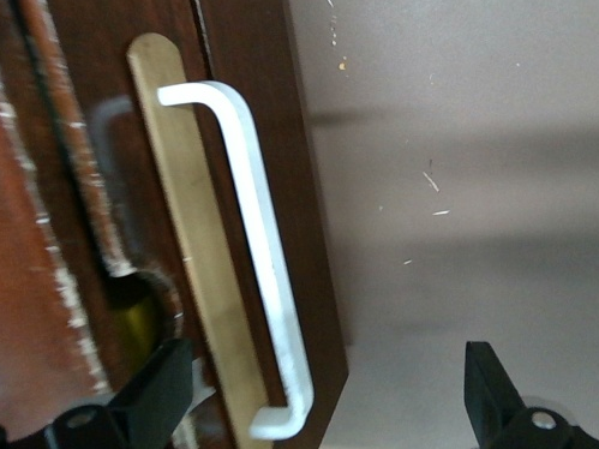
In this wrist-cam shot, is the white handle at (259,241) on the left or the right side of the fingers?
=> left
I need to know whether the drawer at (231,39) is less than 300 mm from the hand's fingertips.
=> Yes.
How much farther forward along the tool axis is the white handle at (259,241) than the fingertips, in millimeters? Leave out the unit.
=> 26
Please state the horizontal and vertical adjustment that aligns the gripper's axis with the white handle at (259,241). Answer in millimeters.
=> left by 30, up by 33
